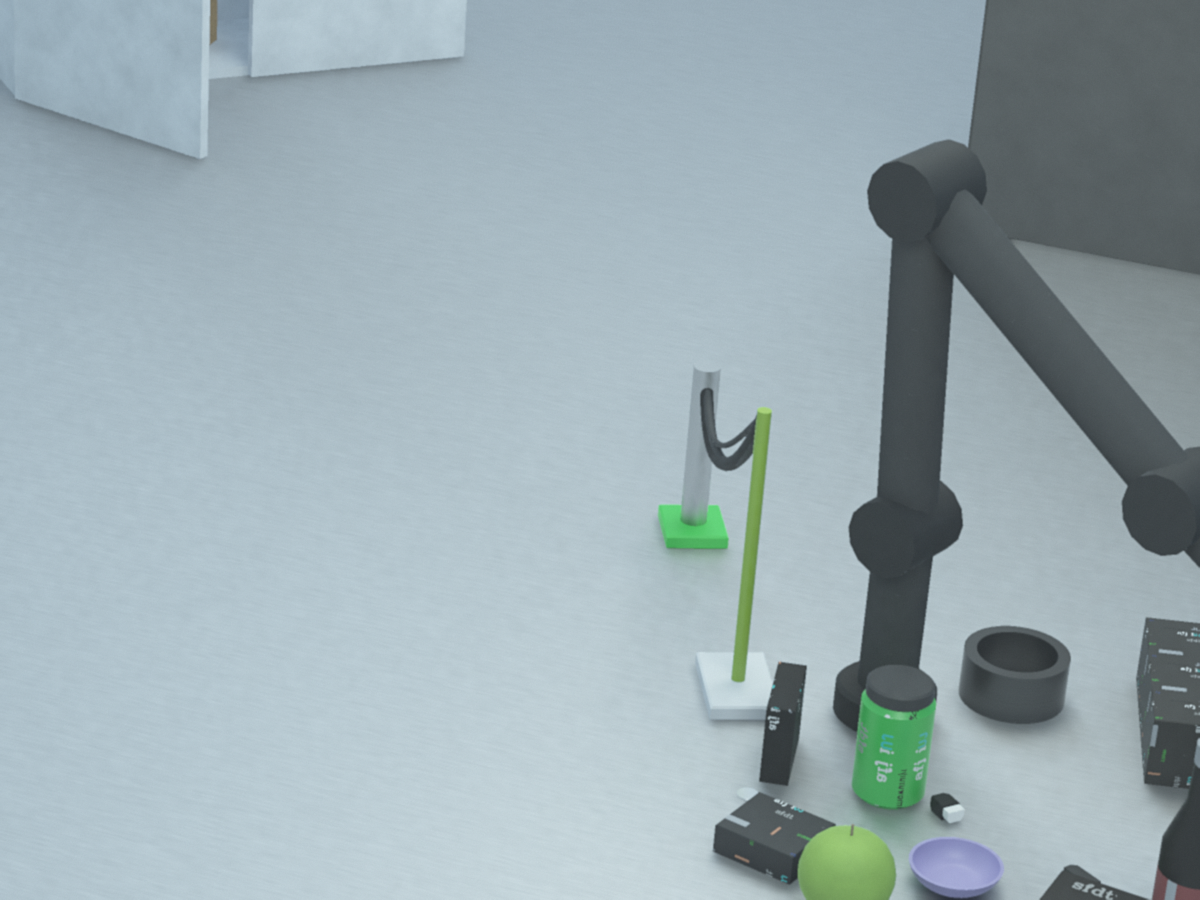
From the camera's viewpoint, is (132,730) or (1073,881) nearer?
(1073,881)

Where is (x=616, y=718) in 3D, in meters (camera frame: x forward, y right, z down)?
(3.087, 0.015, 0.244)

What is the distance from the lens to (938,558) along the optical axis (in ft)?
11.191

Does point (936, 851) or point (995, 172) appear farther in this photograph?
point (995, 172)

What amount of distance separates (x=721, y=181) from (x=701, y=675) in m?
1.274

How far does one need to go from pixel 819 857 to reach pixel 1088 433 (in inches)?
16.59

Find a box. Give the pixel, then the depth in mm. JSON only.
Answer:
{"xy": [782, 723], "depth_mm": 2975}

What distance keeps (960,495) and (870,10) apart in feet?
5.104

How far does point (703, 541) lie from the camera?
3.389 meters

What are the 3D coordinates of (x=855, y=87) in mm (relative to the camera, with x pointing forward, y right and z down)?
(4639, 349, -495)

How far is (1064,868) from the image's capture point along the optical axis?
113.98 inches

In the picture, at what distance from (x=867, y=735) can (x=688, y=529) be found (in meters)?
0.496

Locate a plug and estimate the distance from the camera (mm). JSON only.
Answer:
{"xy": [946, 807], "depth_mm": 2963}

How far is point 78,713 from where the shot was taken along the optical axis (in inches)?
119.35

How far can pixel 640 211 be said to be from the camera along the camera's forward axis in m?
4.184

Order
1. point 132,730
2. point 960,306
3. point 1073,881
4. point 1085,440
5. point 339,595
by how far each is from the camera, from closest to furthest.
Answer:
point 1073,881 < point 132,730 < point 339,595 < point 1085,440 < point 960,306

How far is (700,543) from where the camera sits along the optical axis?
3.390m

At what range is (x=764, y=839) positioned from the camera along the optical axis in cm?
287.0

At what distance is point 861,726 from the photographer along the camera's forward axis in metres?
2.962
